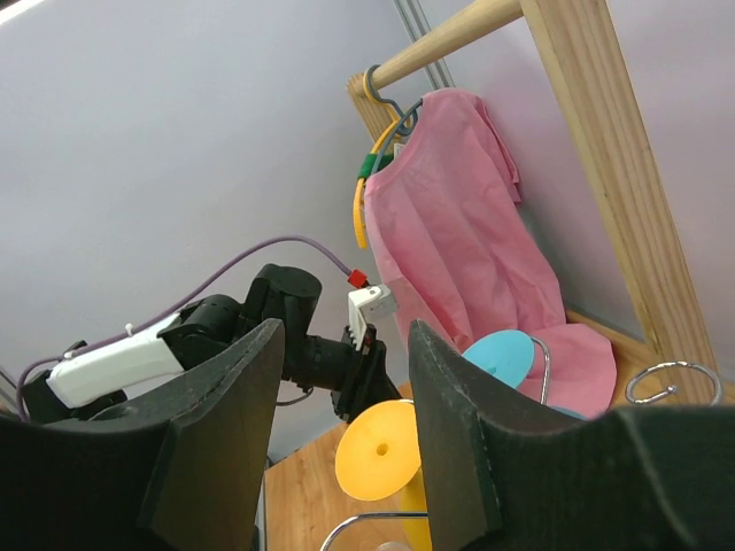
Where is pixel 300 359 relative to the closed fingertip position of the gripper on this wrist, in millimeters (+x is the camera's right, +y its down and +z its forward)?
(-62, 74, 331)

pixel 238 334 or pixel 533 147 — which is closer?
pixel 238 334

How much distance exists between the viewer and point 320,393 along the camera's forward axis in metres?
1.013

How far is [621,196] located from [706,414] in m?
0.345

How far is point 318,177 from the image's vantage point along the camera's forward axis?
884mm

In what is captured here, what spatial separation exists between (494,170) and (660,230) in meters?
0.483

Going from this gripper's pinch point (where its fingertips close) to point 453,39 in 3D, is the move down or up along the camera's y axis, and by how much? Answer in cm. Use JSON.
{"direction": "up", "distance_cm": 23.5}

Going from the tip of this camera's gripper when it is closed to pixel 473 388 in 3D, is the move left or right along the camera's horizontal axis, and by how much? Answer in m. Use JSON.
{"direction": "right", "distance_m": 0.028}

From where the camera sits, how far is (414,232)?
0.671 m

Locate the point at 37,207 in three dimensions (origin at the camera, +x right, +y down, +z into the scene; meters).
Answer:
(-0.579, -0.116, 0.783)

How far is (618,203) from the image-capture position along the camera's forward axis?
33.1 cm

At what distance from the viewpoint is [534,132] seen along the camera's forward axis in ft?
2.346

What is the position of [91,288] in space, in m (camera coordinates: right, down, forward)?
(-0.518, 0.031, 0.840)

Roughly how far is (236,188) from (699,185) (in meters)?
0.720

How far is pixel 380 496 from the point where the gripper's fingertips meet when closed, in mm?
189

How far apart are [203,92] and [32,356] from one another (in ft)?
1.963

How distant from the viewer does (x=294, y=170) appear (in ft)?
2.855

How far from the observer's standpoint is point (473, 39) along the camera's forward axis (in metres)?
0.387

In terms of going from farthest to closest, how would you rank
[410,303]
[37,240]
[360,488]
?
[37,240]
[410,303]
[360,488]

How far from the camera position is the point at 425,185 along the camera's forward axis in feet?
2.293

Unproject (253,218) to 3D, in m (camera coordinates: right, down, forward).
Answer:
(-0.218, -0.105, 0.876)

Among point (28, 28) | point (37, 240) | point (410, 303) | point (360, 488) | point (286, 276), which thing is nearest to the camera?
point (360, 488)

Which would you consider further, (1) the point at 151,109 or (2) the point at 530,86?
(1) the point at 151,109

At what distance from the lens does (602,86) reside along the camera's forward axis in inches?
11.94

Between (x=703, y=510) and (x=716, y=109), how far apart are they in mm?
543

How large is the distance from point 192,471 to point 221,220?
84.0 centimetres
